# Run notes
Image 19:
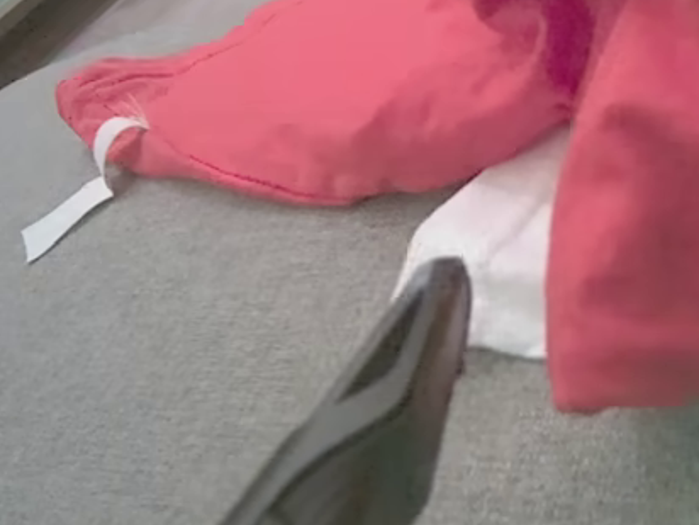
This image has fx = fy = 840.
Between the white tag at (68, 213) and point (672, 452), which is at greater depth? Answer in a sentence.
I'd go with the white tag at (68, 213).
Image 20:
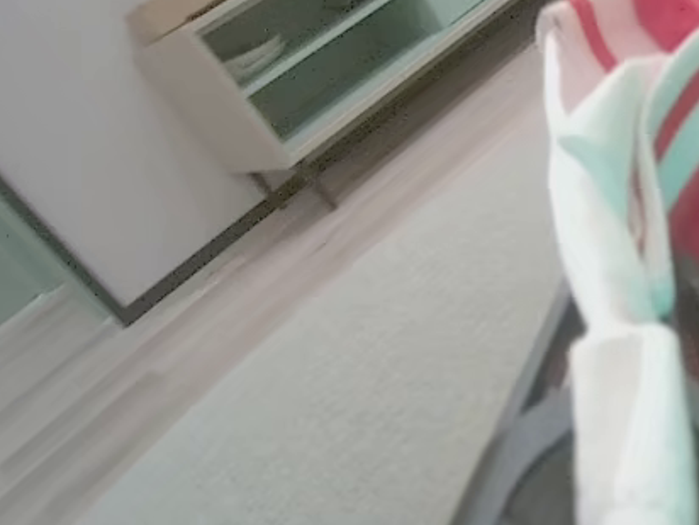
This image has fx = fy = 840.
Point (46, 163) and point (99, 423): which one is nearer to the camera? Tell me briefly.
Going with point (99, 423).
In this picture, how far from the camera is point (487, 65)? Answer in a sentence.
That's 235.7 cm.
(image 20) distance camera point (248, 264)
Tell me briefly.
About 209.6 cm.
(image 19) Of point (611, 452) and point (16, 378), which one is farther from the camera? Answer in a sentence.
Point (16, 378) is further.
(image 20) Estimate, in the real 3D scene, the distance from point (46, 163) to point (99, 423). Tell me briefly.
Looks like 62.7 cm.
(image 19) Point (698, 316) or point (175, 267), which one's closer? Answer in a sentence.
Point (698, 316) is closer.
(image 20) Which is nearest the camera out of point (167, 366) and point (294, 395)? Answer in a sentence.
Point (294, 395) is in front.
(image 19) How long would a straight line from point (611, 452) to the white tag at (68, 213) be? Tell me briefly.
Roughly 24.5 cm.
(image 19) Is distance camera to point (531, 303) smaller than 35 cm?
yes
